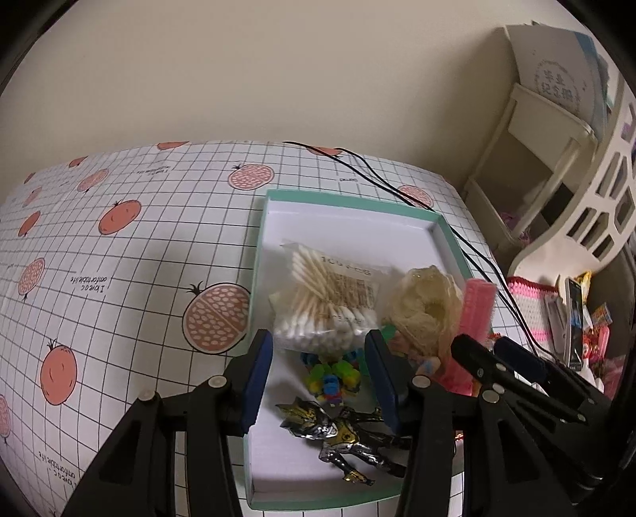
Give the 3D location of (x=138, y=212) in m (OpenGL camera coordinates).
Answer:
(-0.235, 0.081, -0.251)

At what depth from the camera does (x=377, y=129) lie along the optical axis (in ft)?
1.342

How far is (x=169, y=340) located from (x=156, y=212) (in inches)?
6.87

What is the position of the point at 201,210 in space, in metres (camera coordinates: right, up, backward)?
(-0.142, 0.078, -0.269)

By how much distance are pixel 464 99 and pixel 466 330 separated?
0.469 m

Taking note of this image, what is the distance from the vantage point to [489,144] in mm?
388

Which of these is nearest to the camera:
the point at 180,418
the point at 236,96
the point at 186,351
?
the point at 180,418

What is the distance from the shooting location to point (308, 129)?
40.8 centimetres

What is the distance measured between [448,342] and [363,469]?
0.407 feet

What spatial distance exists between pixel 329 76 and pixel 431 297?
395mm

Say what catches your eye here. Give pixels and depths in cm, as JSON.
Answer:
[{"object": "bench", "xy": [119, 259], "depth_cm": 20.8}]

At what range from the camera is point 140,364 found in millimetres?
156

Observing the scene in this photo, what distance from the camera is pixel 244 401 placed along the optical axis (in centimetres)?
7.1

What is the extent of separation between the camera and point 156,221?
0.248 metres

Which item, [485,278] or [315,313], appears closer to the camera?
[315,313]

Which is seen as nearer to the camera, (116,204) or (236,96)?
(116,204)

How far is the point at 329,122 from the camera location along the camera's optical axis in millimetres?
399

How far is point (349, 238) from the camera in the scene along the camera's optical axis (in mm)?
273
